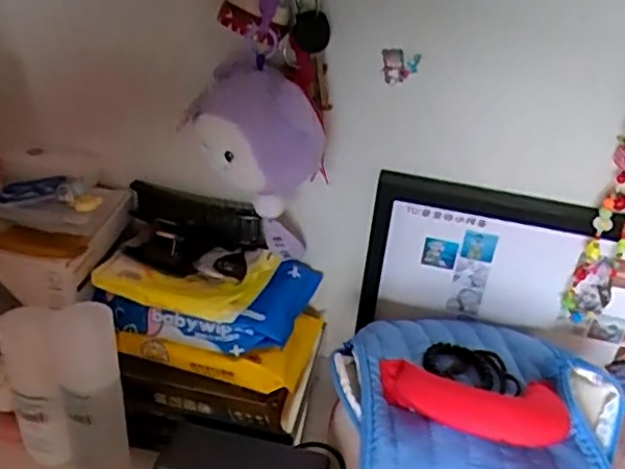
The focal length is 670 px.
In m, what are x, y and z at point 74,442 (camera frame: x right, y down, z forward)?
(-0.189, 0.166, 0.546)

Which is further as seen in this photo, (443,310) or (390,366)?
(443,310)

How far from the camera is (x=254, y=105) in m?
0.46

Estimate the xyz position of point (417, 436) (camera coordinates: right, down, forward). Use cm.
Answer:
(7.2, 13.8, 45.9)

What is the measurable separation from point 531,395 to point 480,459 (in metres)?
0.06

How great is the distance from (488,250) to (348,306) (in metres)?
0.16

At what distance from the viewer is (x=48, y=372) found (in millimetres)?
503

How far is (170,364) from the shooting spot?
0.59 m

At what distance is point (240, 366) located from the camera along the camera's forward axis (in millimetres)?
571

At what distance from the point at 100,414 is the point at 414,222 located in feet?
0.96

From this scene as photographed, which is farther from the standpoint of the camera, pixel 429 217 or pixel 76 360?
pixel 429 217

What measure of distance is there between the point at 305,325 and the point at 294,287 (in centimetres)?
3.8

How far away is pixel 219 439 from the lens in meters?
0.55

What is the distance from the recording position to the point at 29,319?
505mm

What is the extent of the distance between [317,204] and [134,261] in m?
0.17

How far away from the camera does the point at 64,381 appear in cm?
49.9

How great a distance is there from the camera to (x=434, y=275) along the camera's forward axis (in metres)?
0.60

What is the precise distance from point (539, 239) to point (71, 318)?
0.37 meters

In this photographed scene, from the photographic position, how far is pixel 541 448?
0.47m

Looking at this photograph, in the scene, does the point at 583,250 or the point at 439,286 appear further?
the point at 439,286

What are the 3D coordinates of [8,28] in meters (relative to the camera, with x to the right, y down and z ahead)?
(-0.221, -0.150, 0.495)
